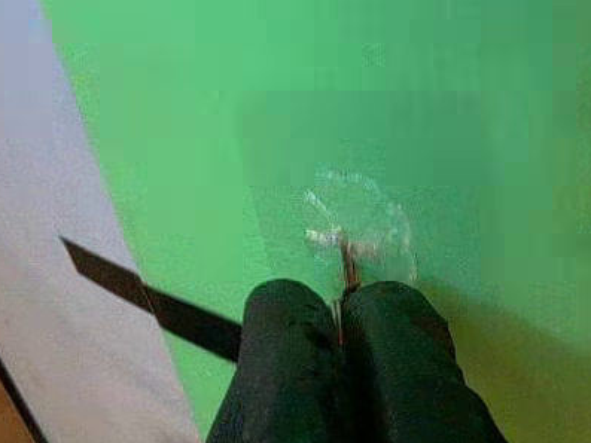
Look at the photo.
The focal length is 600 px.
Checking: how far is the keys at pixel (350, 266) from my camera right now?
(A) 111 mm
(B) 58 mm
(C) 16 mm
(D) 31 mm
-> (A)
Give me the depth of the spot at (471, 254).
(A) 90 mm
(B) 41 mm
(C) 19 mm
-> (A)
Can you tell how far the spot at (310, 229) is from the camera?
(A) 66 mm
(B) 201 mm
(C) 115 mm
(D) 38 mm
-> (C)
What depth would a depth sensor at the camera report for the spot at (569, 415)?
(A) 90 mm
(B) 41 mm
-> (A)
